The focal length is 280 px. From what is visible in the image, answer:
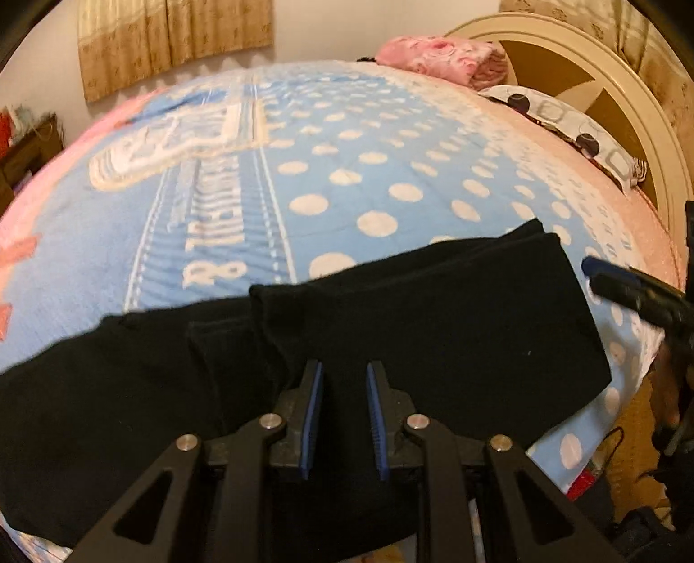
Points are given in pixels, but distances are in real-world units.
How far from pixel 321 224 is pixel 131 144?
466 mm

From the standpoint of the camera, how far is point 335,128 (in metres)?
0.36

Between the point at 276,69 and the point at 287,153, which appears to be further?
the point at 276,69

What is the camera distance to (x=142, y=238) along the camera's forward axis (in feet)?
0.66

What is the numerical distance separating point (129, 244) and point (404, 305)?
246mm

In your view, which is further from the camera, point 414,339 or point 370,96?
point 370,96

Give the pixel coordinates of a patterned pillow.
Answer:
(572, 127)

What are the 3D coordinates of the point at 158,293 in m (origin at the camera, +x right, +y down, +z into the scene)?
(-0.138, 0.007, 0.166)

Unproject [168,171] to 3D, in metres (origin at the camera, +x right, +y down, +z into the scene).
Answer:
(-0.228, -0.146, 0.279)

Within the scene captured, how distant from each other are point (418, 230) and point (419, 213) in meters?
0.02

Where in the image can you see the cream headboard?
(622, 96)

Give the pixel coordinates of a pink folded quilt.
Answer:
(442, 55)

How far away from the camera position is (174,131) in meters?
0.37

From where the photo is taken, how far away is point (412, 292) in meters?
0.15

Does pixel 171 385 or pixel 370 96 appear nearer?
pixel 171 385

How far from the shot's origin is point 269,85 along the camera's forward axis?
60.3 cm

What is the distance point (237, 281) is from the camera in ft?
0.58

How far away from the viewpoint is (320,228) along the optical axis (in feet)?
0.70

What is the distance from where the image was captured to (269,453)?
0.06m

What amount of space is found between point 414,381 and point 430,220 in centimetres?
15.2

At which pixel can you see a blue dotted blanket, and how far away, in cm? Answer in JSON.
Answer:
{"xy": [351, 172], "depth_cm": 27.3}
